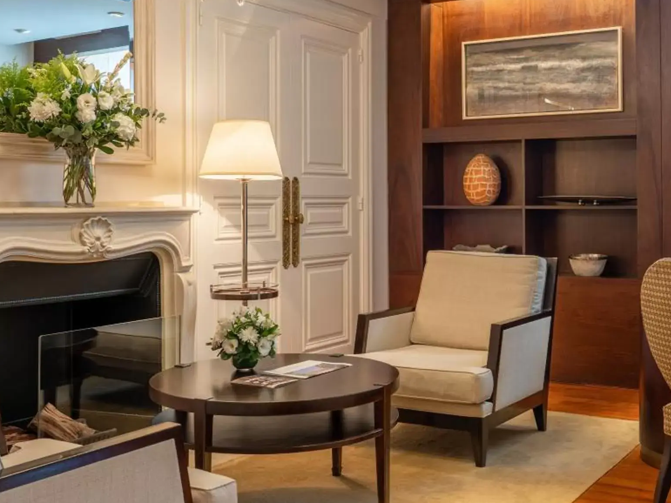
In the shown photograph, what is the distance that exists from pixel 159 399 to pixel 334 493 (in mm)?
835

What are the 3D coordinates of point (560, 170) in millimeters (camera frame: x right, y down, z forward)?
(1529, -549, 6166)

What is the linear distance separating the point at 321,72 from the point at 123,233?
2153 mm

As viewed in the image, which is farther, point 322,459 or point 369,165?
point 369,165

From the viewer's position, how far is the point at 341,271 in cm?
617

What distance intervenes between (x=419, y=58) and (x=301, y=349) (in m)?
2.17

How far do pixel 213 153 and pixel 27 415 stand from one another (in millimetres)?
1471

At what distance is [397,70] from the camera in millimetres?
6416

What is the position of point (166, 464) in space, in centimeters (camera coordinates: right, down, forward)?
(-40, 50, 222)

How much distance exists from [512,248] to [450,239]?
0.51 metres

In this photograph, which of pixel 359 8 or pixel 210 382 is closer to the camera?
pixel 210 382

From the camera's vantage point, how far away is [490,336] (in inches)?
162

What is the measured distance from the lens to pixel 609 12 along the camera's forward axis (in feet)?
19.3

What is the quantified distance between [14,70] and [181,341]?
57.5 inches

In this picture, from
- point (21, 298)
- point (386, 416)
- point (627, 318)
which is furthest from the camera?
point (627, 318)

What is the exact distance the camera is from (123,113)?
13.8 feet

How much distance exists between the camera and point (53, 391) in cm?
419

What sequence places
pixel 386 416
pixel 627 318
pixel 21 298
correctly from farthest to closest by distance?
pixel 627 318 → pixel 21 298 → pixel 386 416

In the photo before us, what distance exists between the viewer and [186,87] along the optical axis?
4904mm

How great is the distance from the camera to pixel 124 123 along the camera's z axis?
413 cm

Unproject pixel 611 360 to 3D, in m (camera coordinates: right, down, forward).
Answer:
(1.73, 0.69, 5.68)

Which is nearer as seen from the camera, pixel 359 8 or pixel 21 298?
pixel 21 298

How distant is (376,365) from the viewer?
357 cm
